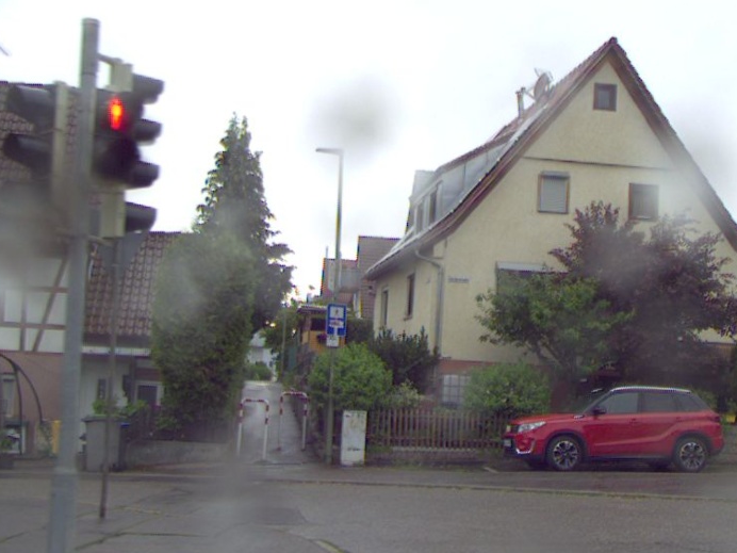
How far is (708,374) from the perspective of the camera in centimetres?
2623

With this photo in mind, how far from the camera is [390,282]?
30.7 m

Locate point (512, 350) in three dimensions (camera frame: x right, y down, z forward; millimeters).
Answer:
(3521, 1744, 25758)

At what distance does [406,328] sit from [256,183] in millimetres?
7329

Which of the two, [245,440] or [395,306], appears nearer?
[245,440]

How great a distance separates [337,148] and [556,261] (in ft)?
24.2

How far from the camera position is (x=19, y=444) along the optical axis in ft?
75.3

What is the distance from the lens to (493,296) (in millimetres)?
23738

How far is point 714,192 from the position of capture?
86.8ft

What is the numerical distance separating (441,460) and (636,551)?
11573 millimetres

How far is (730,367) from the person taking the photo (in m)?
24.7

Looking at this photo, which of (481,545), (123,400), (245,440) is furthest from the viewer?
(245,440)

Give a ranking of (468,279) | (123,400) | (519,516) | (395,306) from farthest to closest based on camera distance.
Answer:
1. (395,306)
2. (468,279)
3. (123,400)
4. (519,516)

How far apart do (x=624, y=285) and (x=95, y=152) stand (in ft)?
58.6

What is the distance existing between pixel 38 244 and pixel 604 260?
12.7 meters

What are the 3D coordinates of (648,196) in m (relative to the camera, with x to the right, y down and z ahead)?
(6.99, -1.89, 26.74)

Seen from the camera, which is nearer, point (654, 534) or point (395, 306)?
point (654, 534)

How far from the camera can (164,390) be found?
70.2 feet

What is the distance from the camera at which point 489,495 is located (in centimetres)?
1402

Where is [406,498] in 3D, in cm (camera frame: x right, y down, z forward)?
(49, 278, 1353)

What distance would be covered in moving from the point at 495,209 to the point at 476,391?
575 cm

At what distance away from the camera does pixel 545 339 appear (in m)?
23.3

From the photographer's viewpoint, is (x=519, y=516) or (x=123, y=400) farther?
(x=123, y=400)
